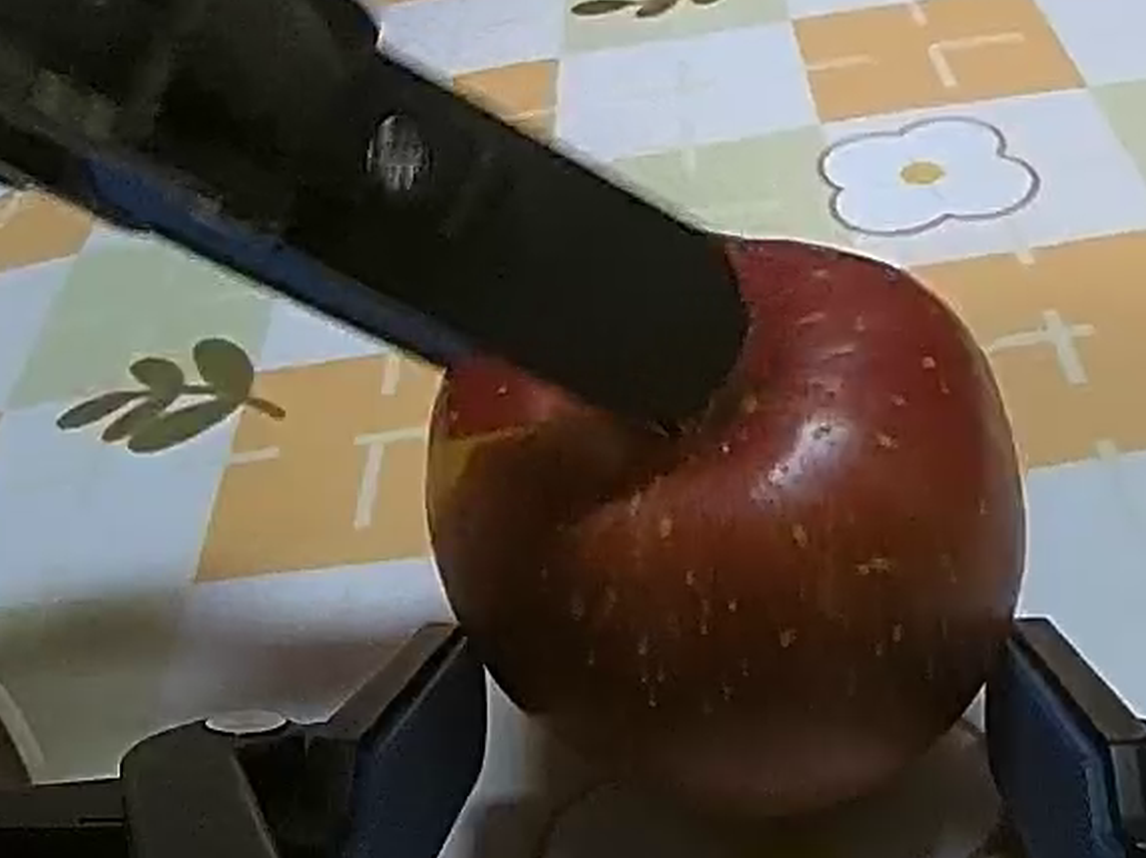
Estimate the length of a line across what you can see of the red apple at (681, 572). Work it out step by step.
True span ≈ 5.1 cm
Edges: (494, 665), (1004, 414)
Apparent span = √((1004 − 494)² + (665 − 414)²) = 568 px
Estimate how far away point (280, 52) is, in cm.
9.6
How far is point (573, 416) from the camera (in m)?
0.126
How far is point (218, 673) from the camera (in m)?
0.200
